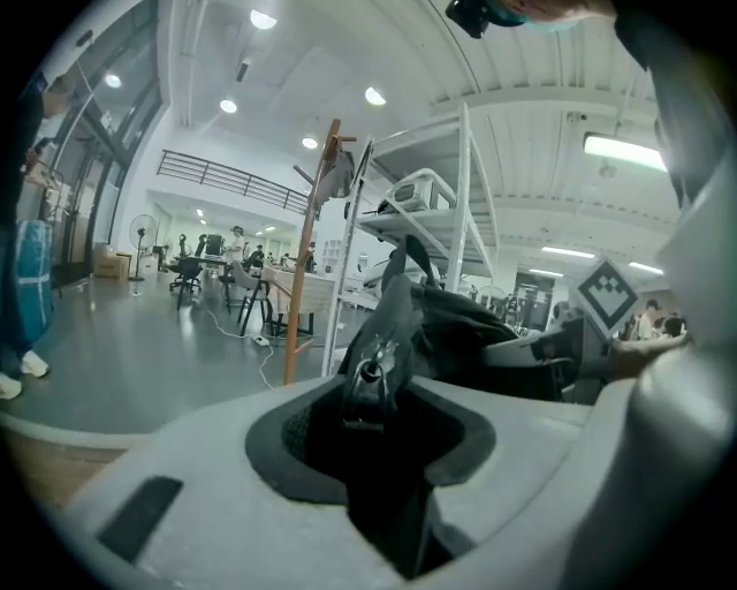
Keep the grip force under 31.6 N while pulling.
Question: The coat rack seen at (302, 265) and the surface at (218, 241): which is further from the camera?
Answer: The surface at (218, 241).

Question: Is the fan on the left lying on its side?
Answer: No, it's upright.

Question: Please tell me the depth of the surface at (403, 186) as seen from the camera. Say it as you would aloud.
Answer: Six hundred ninety-nine millimetres.

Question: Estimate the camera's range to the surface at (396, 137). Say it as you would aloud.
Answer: Seven hundred fifty-four millimetres.

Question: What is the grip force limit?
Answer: 31.6 N

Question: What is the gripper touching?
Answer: A black bag or cloth with a zipper pull

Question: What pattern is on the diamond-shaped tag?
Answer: Checkered

